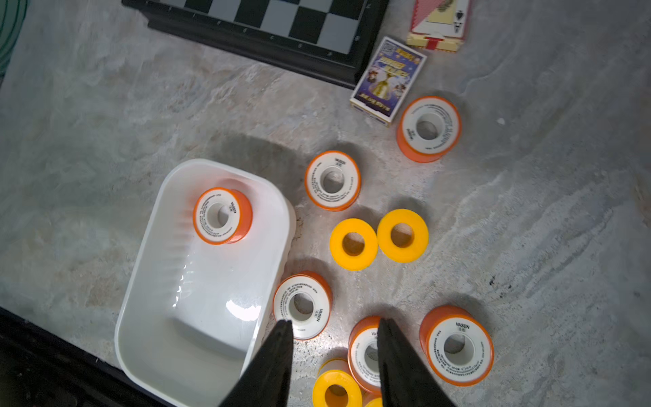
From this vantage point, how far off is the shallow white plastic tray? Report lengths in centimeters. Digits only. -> 31.2
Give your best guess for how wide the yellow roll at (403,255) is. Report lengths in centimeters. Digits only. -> 5.8
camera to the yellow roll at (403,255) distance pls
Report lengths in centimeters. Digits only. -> 26.7
